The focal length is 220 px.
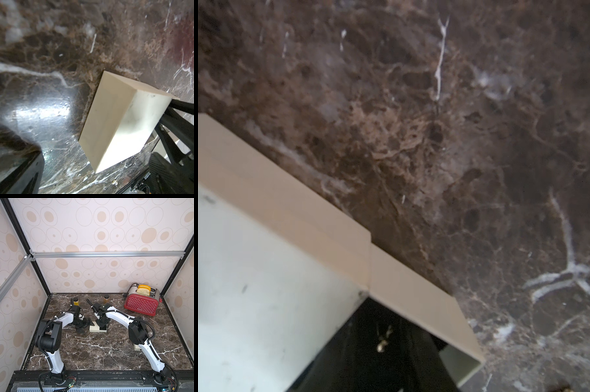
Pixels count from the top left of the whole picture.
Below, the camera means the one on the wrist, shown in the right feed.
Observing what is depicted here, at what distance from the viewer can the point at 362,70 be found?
0.081m

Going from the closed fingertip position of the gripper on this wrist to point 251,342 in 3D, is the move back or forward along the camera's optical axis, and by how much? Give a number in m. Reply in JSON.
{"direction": "back", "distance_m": 0.028}

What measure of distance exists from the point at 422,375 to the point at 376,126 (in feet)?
0.257

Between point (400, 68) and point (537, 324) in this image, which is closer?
point (400, 68)

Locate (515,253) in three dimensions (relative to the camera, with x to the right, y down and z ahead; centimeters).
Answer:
(5.9, 2.6, 11.3)

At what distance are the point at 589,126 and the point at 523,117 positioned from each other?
3.0 centimetres

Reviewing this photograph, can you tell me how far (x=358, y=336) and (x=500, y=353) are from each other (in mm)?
104

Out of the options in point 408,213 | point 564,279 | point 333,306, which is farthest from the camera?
point 564,279

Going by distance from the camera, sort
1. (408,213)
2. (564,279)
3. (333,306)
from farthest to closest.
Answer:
(564,279), (408,213), (333,306)

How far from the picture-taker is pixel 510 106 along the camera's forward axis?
9.2 centimetres

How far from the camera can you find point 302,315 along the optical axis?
66 millimetres

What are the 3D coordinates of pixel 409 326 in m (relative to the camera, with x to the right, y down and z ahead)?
(0.005, 0.043, 0.079)

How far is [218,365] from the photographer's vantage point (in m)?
0.070

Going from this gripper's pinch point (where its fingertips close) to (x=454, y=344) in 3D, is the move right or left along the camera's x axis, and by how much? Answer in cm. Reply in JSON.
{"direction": "right", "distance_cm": 2.9}

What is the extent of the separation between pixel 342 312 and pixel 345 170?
5.0 centimetres

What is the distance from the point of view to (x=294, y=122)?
0.083 meters

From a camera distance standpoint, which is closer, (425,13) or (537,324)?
(425,13)

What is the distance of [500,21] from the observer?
8.2 centimetres

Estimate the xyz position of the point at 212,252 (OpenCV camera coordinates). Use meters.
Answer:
(-0.050, 0.015, 0.057)

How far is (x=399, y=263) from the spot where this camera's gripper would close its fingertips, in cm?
2.4

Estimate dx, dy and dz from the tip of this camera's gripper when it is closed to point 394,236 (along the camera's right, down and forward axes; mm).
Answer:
(6, -33, 8)

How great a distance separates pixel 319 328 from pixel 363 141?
0.064m

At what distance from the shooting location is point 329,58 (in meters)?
0.079

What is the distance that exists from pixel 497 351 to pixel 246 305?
136 mm

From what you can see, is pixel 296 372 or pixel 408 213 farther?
pixel 408 213

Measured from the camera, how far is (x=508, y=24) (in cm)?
8.3

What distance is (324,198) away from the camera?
9.4 centimetres
